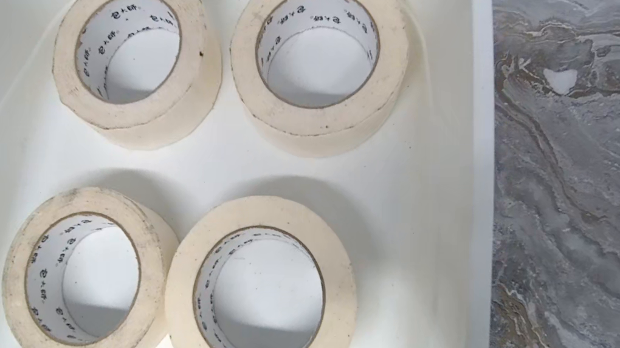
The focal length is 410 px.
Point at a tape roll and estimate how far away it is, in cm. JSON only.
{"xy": [140, 0], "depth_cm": 30.8}
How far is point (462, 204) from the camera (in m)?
0.201
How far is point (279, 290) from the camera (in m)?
0.280
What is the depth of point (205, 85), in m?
0.291
